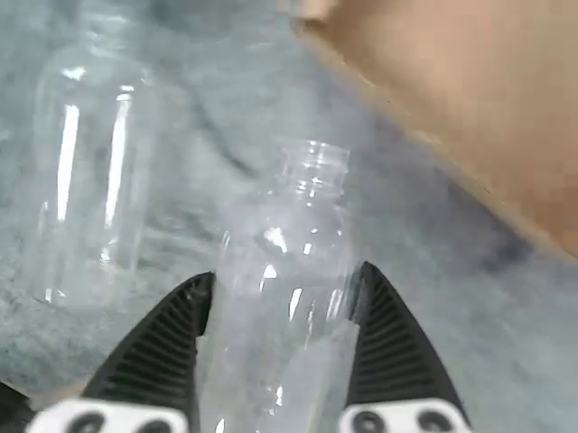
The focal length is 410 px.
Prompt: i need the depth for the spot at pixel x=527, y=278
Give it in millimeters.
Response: 206mm

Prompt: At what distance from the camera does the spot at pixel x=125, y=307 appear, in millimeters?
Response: 201mm

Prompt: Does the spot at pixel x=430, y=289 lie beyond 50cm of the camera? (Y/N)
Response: N

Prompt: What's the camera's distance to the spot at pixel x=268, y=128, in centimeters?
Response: 17.7cm

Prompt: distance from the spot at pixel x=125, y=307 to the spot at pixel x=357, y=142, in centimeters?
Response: 13.7cm

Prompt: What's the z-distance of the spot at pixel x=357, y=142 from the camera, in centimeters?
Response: 18.0cm

